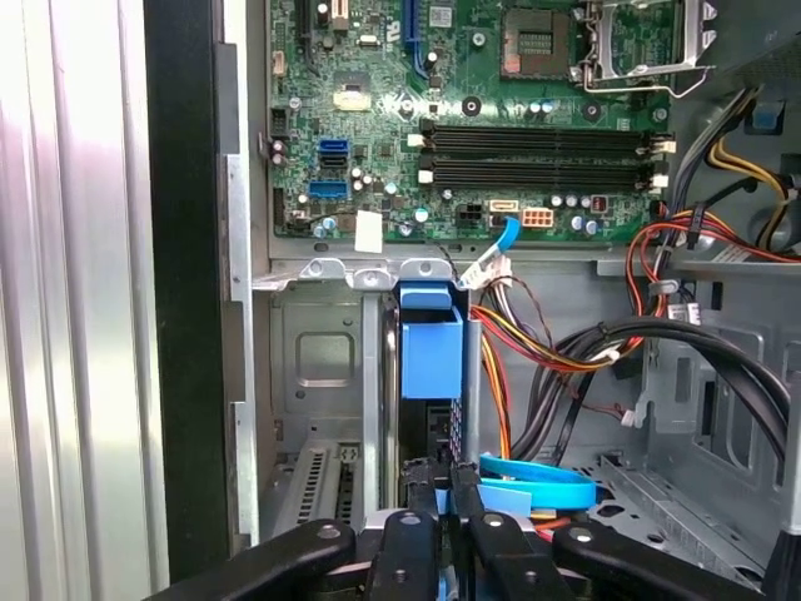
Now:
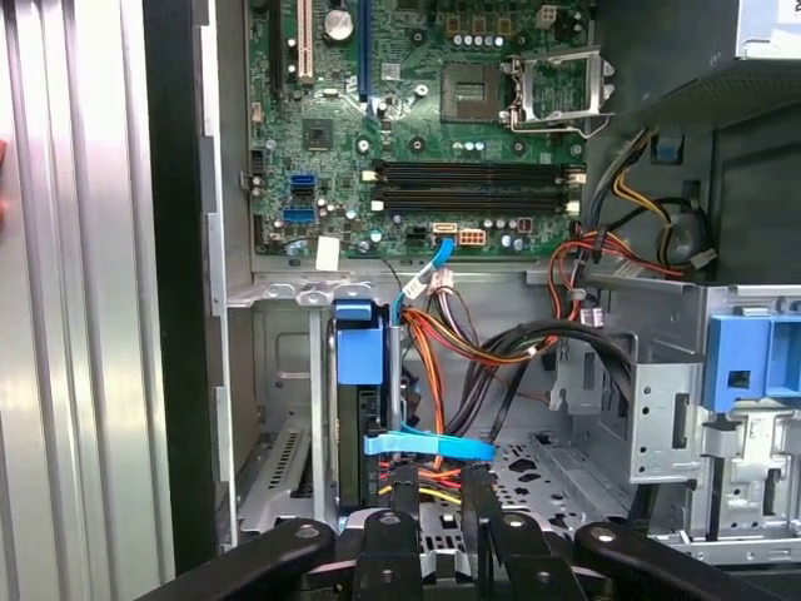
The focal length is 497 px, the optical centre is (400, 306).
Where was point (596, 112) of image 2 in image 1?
[691, 65]
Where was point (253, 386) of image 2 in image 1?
[269, 396]
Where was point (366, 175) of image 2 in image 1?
[411, 140]
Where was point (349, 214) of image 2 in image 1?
[389, 188]
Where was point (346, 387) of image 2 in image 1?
[410, 402]
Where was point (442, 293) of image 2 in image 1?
[499, 285]
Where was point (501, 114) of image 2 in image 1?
[572, 70]
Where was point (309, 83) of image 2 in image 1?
[343, 28]
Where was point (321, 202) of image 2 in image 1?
[355, 172]
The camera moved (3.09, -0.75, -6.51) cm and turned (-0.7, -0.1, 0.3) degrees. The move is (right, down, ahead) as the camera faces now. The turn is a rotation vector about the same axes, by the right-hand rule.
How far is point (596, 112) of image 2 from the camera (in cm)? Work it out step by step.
In image 1: (691, 65)
Lens distortion: small
Corrected for the turn = (691, 65) rotated by (0.7, 0.1, -0.3) degrees = (693, 56)
Disparity in x = 693 − 596 = 97 px
Pixels from centre = 693 − 400 = 293 px
Depth = (focal length × move right − pixels from centre × move ahead) ÷ disparity = (497 × 3.09 − 293 × (-6.51)) ÷ 97 = (1535.73 − (-1907.43)) ÷ 97 = 3443.16 ÷ 97 = 35.5 cm
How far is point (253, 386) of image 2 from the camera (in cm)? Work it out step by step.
In image 1: (269, 396)
Lens distortion: small
Corrected for the turn = (269, 396) rotated by (0.7, 0.1, -0.3) degrees = (271, 390)
Disparity in x = 271 − 253 = 18 px
Pixels from centre = 271 − 400 = -129 px
Depth = (focal length × move right − pixels from centre × move ahead) ÷ disparity = (497 × 3.09 − (-129) × (-6.51)) ÷ 18 = (1535.73 − 839.79) ÷ 18 = 695.94 ÷ 18 = 38.7 cm
